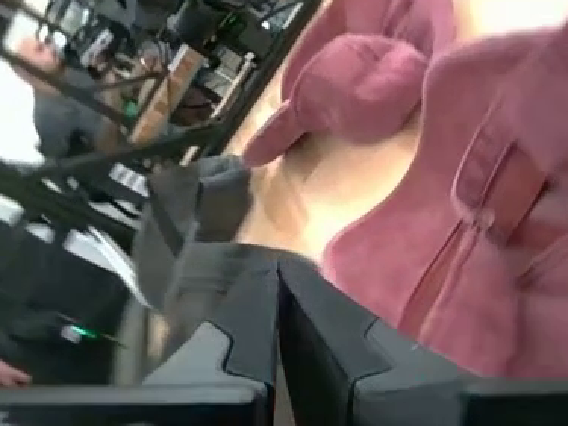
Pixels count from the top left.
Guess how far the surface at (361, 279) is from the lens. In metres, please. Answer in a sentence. The depth at the surface at (361, 279) is 0.272 m.
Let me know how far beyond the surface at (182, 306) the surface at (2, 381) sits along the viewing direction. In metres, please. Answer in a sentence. The extra depth of the surface at (2, 381) over the surface at (182, 306) is 0.292 m.
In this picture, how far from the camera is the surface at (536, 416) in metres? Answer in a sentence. From where the picture was taken, the surface at (536, 416) is about 0.037 m away.
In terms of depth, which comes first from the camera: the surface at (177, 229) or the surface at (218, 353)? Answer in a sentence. Measured from the camera, the closer of the surface at (177, 229) and the surface at (218, 353) is the surface at (218, 353).
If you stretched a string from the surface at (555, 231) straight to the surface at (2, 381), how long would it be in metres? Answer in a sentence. Going straight from the surface at (555, 231) to the surface at (2, 381) covers 0.763 m.
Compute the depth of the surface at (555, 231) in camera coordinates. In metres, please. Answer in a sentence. From the viewpoint of this photo, the surface at (555, 231) is 0.228 m away.
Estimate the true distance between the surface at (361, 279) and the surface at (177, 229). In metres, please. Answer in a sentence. The actual distance between the surface at (361, 279) and the surface at (177, 229) is close to 0.378 m.
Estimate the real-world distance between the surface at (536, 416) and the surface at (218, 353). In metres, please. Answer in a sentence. The distance separating the surface at (536, 416) and the surface at (218, 353) is roughly 0.039 m.
